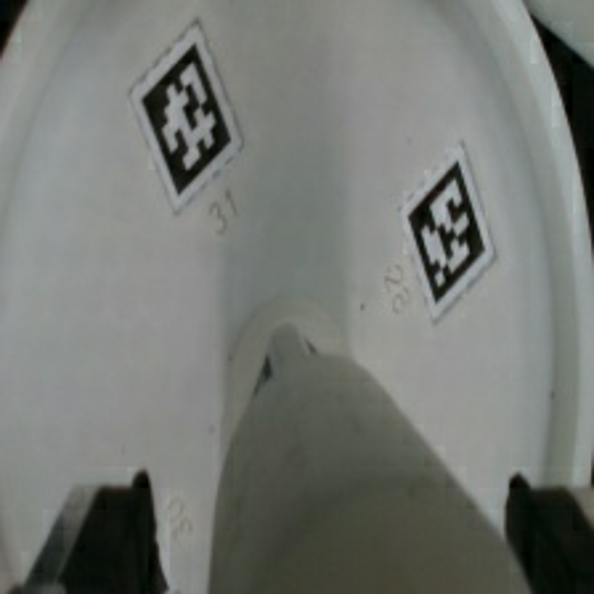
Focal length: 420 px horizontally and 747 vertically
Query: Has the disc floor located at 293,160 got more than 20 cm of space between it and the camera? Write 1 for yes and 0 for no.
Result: 0
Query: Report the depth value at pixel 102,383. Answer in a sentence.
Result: The depth is 13.5 cm.
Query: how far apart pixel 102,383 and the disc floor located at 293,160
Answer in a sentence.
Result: That's roughly 7.3 cm.
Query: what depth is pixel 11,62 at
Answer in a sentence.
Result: I'd estimate 12.1 cm.
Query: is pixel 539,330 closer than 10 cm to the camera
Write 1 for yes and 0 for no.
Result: 0
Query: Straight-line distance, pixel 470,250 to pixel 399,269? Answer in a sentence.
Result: The distance is about 2.6 cm.
